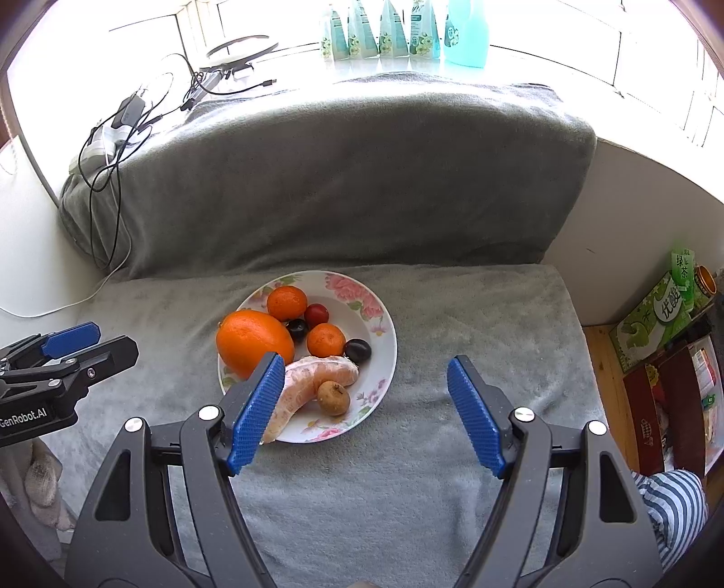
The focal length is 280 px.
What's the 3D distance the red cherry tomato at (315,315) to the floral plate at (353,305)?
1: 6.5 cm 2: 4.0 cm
2
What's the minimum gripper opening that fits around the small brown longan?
2.6 cm
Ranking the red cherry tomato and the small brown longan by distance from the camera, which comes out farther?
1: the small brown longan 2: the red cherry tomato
2
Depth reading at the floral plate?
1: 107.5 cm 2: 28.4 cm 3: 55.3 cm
2
